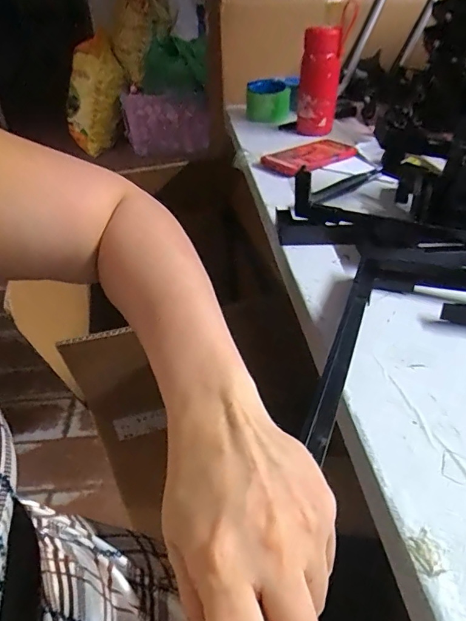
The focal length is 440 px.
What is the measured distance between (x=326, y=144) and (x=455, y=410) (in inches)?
23.35

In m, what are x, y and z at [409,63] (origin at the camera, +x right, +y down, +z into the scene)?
(0.432, -0.607, 1.087)

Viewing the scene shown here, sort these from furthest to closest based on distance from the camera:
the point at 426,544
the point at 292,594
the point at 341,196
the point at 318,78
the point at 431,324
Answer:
the point at 318,78 → the point at 341,196 → the point at 431,324 → the point at 426,544 → the point at 292,594

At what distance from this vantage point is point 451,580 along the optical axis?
0.24 m

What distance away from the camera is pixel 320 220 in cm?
52.6

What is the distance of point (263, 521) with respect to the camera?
0.19 metres

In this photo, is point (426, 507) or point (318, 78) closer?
point (426, 507)

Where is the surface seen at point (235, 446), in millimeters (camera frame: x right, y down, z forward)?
(1, 67, 218)

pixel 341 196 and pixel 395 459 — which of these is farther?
pixel 341 196

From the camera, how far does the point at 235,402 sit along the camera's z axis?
23.6 cm

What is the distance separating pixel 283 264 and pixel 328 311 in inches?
4.67

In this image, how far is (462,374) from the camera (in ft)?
1.17

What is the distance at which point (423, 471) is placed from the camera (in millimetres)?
288

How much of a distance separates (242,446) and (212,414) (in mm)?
25

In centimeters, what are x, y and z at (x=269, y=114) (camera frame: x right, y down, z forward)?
(8.0, -43.6, 98.8)

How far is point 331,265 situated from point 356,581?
0.40 meters

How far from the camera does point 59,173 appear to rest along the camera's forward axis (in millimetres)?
319

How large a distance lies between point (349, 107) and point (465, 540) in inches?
39.06

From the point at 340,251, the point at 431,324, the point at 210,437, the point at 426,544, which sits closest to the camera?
the point at 210,437

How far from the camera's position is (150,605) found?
39.6 cm

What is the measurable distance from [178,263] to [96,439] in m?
1.04

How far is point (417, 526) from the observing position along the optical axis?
0.844 feet

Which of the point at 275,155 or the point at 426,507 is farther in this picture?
the point at 275,155
